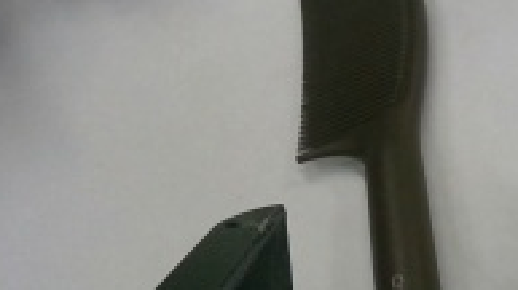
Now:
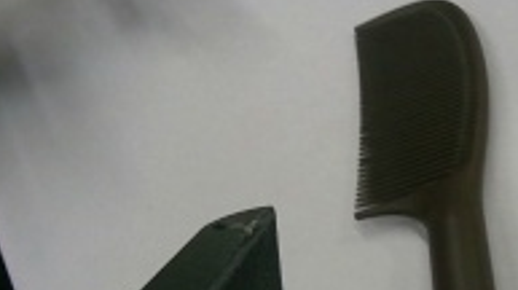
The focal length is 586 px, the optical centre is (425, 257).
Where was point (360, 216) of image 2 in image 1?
[302, 159]
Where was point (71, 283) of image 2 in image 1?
[22, 244]
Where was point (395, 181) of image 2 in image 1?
[335, 123]
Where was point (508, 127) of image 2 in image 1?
[446, 67]
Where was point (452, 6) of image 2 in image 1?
out of view
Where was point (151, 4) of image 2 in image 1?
out of view
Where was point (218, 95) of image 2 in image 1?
[165, 52]
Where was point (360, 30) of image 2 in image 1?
out of view
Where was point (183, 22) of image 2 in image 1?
out of view
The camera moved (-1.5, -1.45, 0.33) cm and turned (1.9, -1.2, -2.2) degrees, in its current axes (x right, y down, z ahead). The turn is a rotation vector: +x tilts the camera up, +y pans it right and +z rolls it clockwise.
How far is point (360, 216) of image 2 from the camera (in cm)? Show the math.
Match in image 1: (302, 159)
Lens distortion: small
Without the rotation = (302, 159) rotated by (-1.9, 1.2, 2.2) degrees = (319, 175)
Disparity in x = 319 − 360 = -41 px
Pixels from centre = 319 − 425 = -106 px
Depth = (focal length × move right − pixels from centre × move ahead) / disparity = (586 × (-1.5) − (-106) × 0.33) / (-41) = (-879 − (-34.98)) / (-41) = -844.02 / (-41) = 20.6 cm
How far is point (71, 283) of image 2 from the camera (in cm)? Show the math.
Match in image 1: (22, 244)
Lens distortion: small
Without the rotation = (22, 244) rotated by (-1.9, 1.2, 2.2) degrees = (40, 248)
Disparity in y = 248 − 283 = -35 px
Pixels from centre = 248 − 257 = -9 px
Depth = (focal length × move down − pixels from centre × move ahead) / disparity = (586 × (-1.45) − (-9) × 0.33) / (-35) = (-849.7 − (-2.97)) / (-35) = -846.73 / (-35) = 24.2 cm
